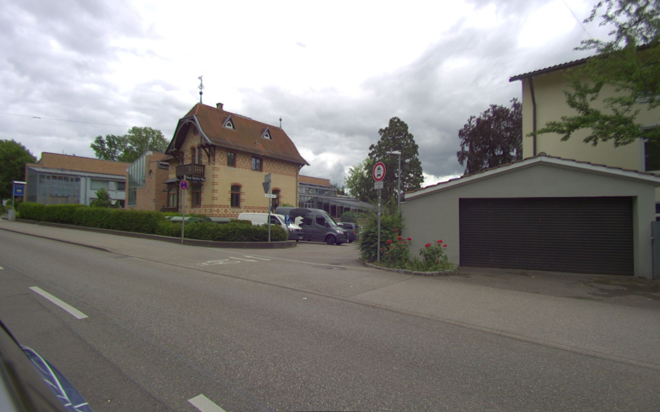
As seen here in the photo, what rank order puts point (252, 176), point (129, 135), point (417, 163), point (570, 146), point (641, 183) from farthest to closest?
point (129, 135) → point (417, 163) → point (252, 176) → point (570, 146) → point (641, 183)

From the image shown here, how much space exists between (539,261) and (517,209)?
1516 mm

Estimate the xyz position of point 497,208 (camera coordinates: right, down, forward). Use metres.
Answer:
(5.10, 0.10, 10.12)

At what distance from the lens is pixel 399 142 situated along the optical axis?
67313 mm

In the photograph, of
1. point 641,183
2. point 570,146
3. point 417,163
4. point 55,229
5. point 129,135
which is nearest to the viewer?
point 641,183

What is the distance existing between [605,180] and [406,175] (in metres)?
65.3

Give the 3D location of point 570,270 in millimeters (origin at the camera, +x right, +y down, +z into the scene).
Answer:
(6535, 1686, 9132)

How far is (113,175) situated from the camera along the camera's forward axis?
55.4 metres

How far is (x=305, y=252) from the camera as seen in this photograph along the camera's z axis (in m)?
12.7

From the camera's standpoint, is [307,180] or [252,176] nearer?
[252,176]

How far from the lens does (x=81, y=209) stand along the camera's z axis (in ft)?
77.1

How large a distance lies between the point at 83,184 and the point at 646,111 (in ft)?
207

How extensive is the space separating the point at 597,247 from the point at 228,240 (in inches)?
495

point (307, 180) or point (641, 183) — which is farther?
point (307, 180)

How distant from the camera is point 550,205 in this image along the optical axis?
31.7 feet

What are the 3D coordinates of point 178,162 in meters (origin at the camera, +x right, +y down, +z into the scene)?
(-13.07, -3.65, 30.56)

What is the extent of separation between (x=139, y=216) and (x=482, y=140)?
46.7 metres

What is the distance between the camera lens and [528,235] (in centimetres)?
979

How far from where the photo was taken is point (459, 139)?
53390 mm

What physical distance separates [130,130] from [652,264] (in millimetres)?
88444

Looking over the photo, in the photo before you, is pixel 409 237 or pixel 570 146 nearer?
pixel 409 237

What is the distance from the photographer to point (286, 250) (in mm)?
12664

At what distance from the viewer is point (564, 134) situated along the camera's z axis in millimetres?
15828
